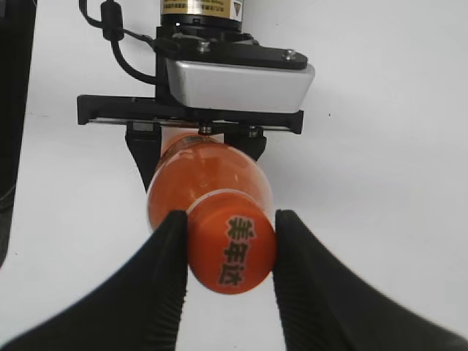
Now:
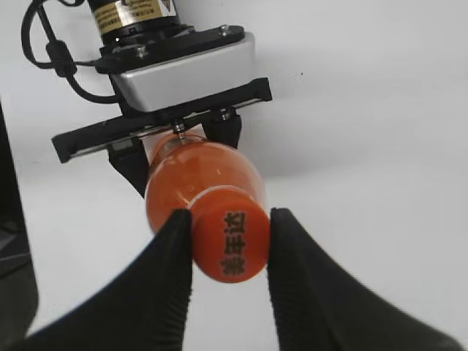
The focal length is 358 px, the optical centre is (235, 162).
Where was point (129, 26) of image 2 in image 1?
[193, 16]
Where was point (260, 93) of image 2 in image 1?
[292, 123]
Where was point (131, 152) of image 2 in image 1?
[149, 136]
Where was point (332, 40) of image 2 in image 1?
[371, 95]
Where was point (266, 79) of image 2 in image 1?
[302, 112]
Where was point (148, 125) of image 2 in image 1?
[175, 117]
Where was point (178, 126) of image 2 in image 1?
[205, 127]
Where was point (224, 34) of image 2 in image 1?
[287, 58]
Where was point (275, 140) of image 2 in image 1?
[285, 170]
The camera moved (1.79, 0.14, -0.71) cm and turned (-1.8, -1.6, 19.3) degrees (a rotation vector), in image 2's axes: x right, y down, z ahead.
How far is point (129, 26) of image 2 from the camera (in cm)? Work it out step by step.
In image 1: (193, 16)
Lens distortion: small
Without the rotation = (193, 16) rotated by (1.8, 1.6, -19.3) degrees = (154, 24)
Parallax in x = 154 - 129 = 25 px
Pixels from centre = 154 - 235 = -81 px
Depth = (focal length * move right - pixels from centre * move ahead) / parallax = (358 * 1.79 - (-81) * (-0.71)) / 25 = (640.82 - 57.51) / 25 = 583.31 / 25 = 23.3 cm
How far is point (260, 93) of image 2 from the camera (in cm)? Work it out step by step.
In image 1: (292, 123)
Lens distortion: small
Without the rotation = (292, 123) rotated by (1.8, 1.6, -19.3) degrees = (284, 93)
Parallax in x = 284 - 260 = 24 px
Pixels from centre = 284 - 235 = 49 px
Depth = (focal length * move right - pixels from centre * move ahead) / parallax = (358 * 1.79 - 49 * (-0.71)) / 24 = (640.82 - (-34.79)) / 24 = 675.61 / 24 = 28.2 cm
